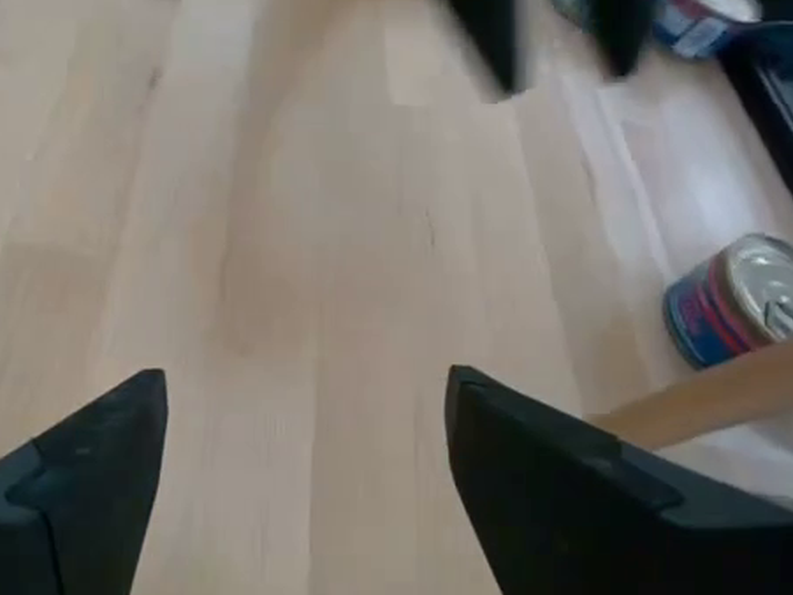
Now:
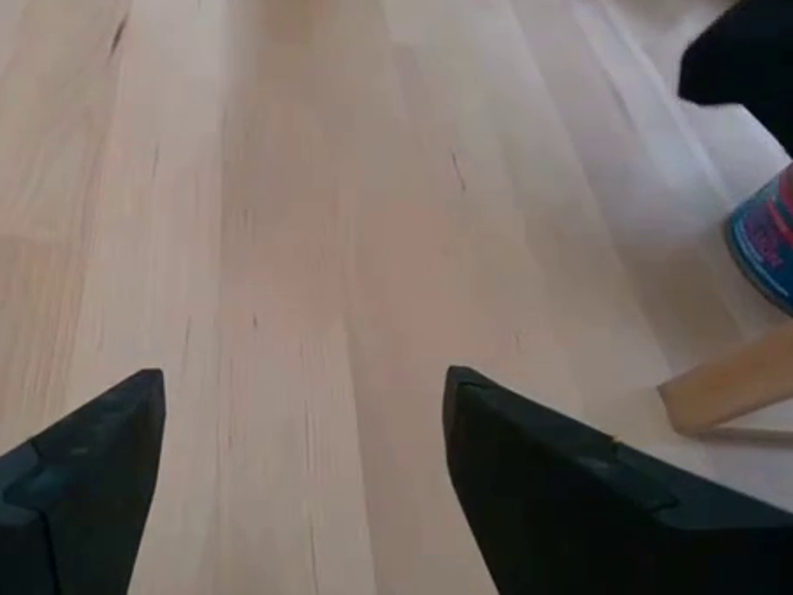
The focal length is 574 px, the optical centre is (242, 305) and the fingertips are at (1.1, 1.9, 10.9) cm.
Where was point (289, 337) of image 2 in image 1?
[268, 355]
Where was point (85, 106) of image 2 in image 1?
[122, 140]
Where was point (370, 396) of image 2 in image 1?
[328, 413]
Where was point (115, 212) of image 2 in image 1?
[138, 234]
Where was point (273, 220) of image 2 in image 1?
[267, 251]
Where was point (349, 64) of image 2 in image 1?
[352, 119]
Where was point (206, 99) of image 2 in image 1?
[223, 142]
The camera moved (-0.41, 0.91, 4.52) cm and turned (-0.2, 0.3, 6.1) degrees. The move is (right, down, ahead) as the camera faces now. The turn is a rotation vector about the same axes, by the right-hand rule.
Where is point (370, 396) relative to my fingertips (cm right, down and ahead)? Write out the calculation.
In image 1: (328, 413)
Lens distortion: small
Without the rotation = (328, 413) rotated by (0.2, -0.3, -6.1) degrees = (336, 401)
Shift in x = 336 - 370 = -34 px
Pixels from centre = 336 - 242 = 94 px
Depth = (focal length * move right - pixels from centre * move ahead) / shift = (574 * (-0.41) - 94 * 4.52) / (-34) = (-235.34 - 424.88) / (-34) = -660.22 / (-34) = 19.4 cm
Right of the camera = (x - centre x) * depth / focal length = (370 - 242) * 19.4 / 574 = 4.3 cm
Down from the camera = (y - centre y) * depth / focal length = (396 - 305) * 19.4 / 574 = 3.1 cm
Offset = (right, down, depth) - fingertips = (4.3, 3.1, 19.4) - (1.1, 1.9, 10.9) = (3.2, 1.2, 8.5) cm
Between the fingers? no
